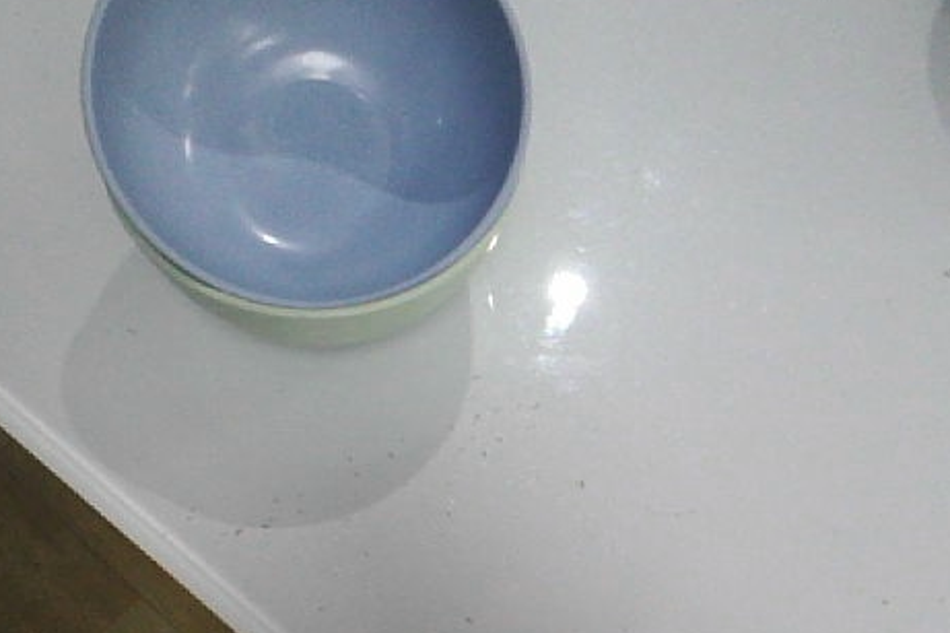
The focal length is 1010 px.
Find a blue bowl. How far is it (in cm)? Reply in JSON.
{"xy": [310, 145], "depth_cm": 36.8}
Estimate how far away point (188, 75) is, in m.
0.34
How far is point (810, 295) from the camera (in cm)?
37.8
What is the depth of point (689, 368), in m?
0.36
